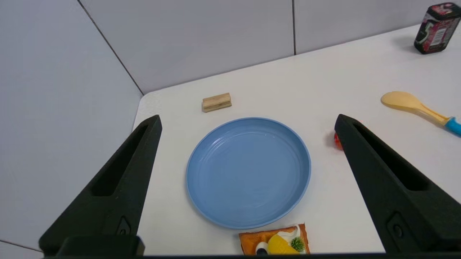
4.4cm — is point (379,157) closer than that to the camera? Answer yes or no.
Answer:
no
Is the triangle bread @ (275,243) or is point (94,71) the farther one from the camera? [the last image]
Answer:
point (94,71)
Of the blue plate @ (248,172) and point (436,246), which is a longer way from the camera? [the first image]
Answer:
blue plate @ (248,172)
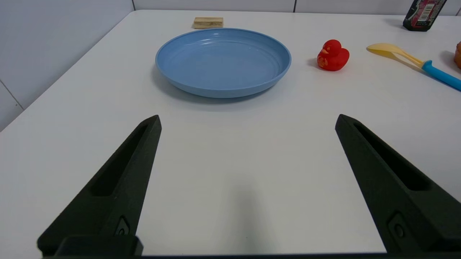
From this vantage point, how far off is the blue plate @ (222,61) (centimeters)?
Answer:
37.5
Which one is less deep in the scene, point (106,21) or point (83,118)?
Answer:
point (83,118)
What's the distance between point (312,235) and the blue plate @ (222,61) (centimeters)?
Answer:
28.8
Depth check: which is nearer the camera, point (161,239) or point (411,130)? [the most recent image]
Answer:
point (161,239)
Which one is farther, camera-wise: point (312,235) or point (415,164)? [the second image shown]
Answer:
point (415,164)
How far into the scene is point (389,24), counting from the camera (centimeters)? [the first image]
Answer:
53.8
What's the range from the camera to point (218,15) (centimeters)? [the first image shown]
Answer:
48.4
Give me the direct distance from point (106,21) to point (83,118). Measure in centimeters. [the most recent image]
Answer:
30.1
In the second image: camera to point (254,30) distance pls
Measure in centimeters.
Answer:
49.6
